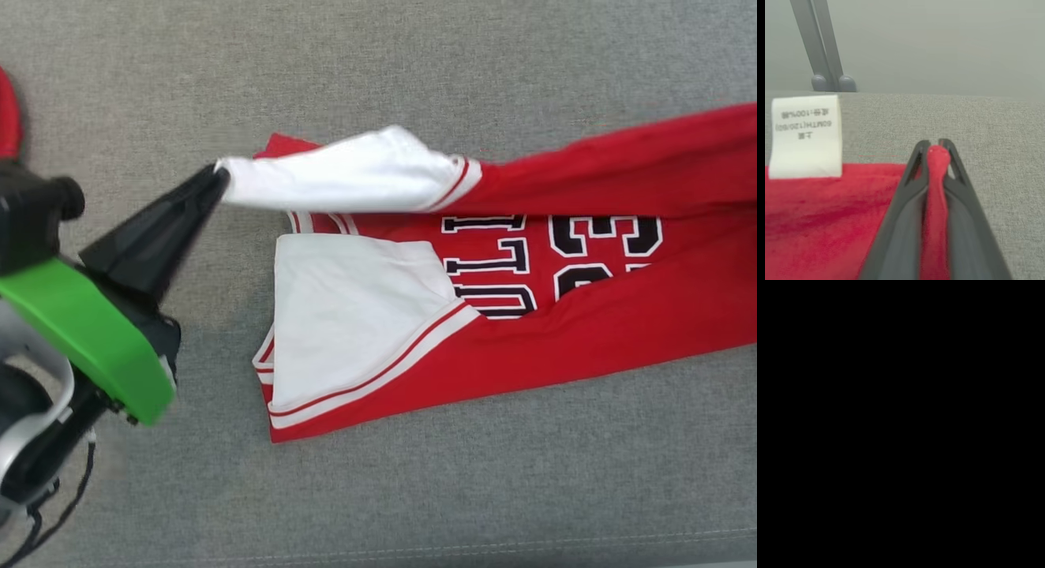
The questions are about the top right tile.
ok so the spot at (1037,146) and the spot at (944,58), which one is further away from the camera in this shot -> spot at (944,58)
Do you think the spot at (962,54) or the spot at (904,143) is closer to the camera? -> spot at (904,143)
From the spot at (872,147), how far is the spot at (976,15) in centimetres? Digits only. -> 40.0
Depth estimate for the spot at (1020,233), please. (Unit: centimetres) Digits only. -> 17.6
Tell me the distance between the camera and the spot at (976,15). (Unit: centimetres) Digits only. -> 49.2
